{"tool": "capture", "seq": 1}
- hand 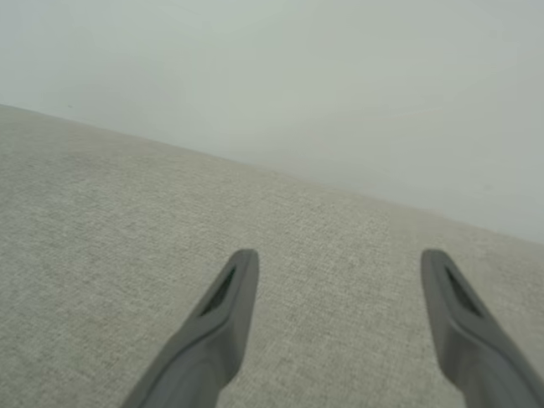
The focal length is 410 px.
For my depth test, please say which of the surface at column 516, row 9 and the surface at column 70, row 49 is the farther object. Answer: surface at column 70, row 49
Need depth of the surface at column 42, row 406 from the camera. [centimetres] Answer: 13.7
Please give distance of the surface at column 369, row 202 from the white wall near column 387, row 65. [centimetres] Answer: 22.5
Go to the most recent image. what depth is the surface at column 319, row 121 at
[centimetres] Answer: 52.4
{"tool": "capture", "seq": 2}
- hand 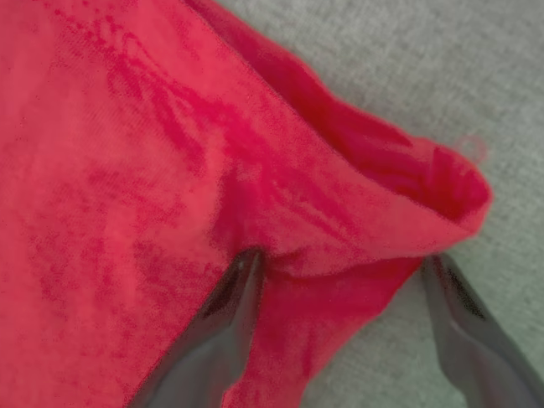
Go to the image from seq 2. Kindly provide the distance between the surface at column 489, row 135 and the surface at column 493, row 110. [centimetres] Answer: 0.5
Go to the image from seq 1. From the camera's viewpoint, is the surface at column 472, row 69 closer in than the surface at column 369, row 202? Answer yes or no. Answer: no
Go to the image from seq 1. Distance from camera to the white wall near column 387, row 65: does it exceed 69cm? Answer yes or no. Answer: no
